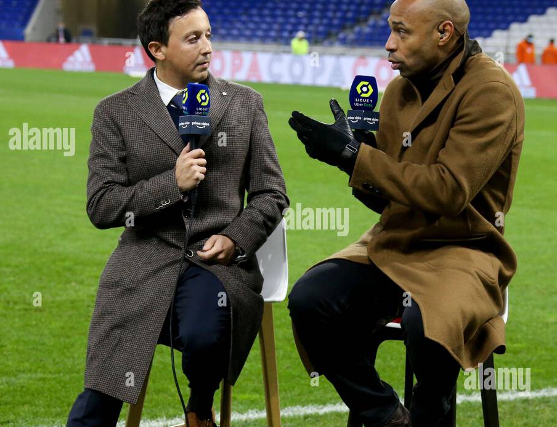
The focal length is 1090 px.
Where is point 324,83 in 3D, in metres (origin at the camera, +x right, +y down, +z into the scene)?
(1.33, -3.76, 31.66)

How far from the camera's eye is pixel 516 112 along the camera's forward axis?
3539 mm

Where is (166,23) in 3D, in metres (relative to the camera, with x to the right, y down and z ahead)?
(-0.40, -0.67, 3.91)

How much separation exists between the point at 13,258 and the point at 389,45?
5183 millimetres

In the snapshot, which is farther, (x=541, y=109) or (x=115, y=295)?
(x=541, y=109)

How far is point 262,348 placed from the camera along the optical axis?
3.90 m

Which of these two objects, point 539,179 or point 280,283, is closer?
point 280,283

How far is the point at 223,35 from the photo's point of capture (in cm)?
4278

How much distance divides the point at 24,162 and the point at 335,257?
397 inches

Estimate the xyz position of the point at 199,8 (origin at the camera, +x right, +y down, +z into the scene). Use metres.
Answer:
(-0.28, -0.74, 3.98)

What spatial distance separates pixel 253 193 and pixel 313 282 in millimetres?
526

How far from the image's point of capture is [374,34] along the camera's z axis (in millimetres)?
40043

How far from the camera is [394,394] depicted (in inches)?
141

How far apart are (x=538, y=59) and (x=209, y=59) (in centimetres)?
3376

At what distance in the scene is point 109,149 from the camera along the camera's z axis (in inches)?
151

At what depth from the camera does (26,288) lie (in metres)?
7.27

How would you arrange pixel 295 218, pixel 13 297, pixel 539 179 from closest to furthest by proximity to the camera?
pixel 13 297 → pixel 295 218 → pixel 539 179

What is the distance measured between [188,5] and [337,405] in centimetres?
220

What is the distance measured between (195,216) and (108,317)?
474mm

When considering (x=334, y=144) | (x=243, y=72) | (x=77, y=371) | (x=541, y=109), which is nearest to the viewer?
(x=334, y=144)

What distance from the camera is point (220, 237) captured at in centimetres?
373

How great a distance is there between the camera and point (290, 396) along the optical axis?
5.32 metres

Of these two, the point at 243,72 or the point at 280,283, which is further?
the point at 243,72
